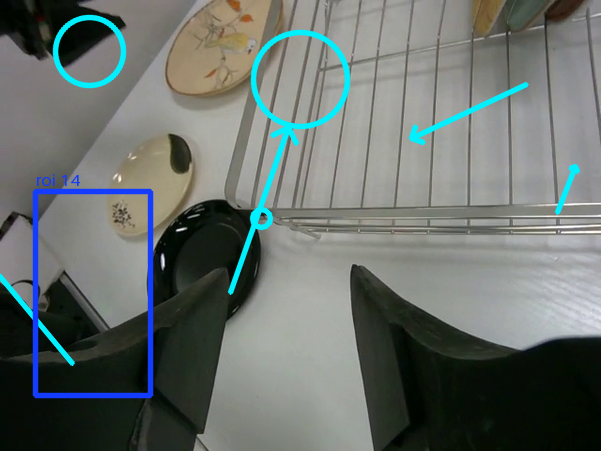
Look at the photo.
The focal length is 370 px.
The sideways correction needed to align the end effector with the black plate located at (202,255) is 10.5 cm left.
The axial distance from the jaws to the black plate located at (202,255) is 16.2 cm.
